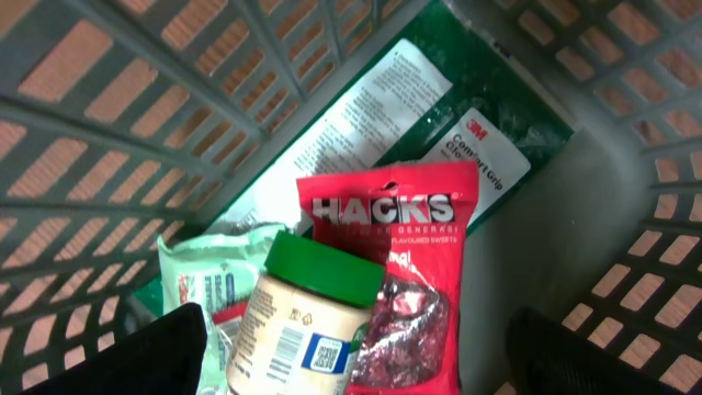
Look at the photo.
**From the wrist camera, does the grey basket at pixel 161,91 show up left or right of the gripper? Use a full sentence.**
The grey basket at pixel 161,91 is positioned to the gripper's left.

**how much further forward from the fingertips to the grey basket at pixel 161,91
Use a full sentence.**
In the pointing direction, the distance still to close between the jaws and the grey basket at pixel 161,91 is 0.068 m.

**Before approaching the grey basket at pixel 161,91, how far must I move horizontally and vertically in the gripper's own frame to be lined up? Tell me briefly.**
You'd move 0.072 m to the left and 0.049 m up.

